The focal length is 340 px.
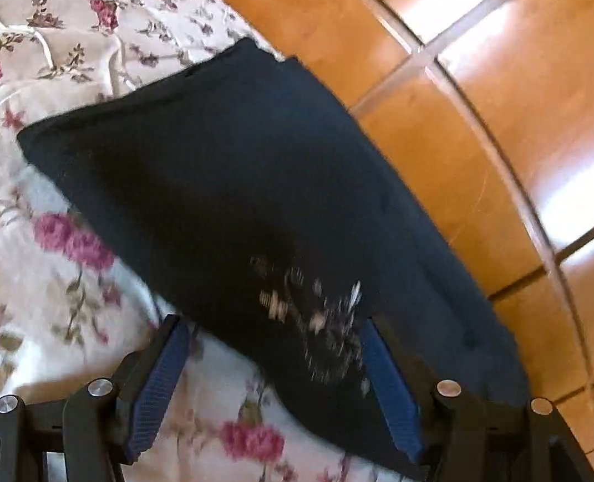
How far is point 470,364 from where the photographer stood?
0.289 metres

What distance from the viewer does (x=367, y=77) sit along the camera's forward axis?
1.434 feet

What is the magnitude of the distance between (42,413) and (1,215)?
6.3 cm

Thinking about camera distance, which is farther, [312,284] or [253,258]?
[312,284]

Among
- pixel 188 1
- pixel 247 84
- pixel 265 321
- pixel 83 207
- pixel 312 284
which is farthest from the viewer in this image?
pixel 188 1

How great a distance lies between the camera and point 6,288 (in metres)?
0.072

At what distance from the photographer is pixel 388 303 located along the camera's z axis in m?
0.224

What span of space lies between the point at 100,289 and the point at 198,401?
5.1cm

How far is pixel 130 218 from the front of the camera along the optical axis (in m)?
0.105

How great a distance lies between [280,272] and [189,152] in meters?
0.068

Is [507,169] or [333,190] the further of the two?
[507,169]

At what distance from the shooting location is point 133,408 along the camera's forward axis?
2.58 inches

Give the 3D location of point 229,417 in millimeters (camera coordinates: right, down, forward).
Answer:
(-24, 65, 112)

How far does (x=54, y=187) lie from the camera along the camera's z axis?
0.098 meters

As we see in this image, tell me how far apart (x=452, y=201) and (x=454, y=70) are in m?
0.192

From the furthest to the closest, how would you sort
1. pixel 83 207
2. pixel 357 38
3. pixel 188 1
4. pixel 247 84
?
pixel 357 38 → pixel 188 1 → pixel 247 84 → pixel 83 207

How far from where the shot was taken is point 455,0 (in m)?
0.344

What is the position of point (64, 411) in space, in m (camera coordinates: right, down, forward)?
(-0.052, 0.040, 0.058)

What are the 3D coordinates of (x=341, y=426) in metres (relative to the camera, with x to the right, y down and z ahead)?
(0.022, 0.086, 0.142)

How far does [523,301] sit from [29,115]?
661mm

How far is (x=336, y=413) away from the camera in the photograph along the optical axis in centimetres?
14.3

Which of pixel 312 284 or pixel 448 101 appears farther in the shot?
pixel 448 101
